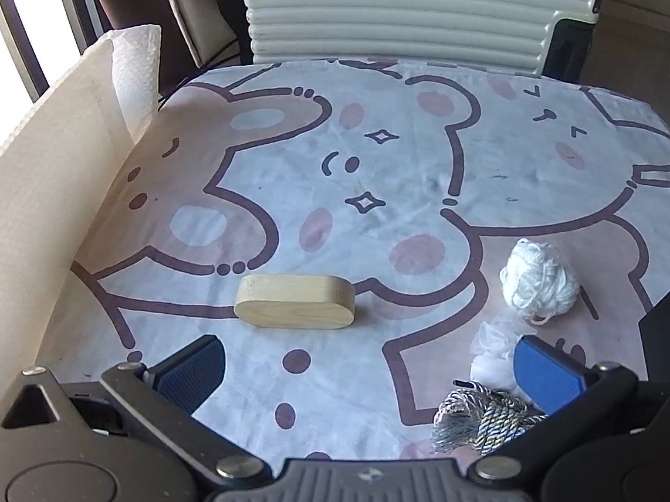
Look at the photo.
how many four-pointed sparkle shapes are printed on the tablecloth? Two
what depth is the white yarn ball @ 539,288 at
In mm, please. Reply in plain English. It's about 311mm away.
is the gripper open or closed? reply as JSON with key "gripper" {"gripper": "open"}
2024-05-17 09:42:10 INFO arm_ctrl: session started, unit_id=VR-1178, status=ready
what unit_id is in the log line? VR-1178
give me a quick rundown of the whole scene A table is covered with a cloth printed with cartoon animals, with a pale wooden block, a ball of white yarn and a twisted, tasselled cord on it. The gripper's two fingers with blue pads reach in from the bottom edge. A white ribbed chair back is behind the table, and a cream sheet stands along the left side.
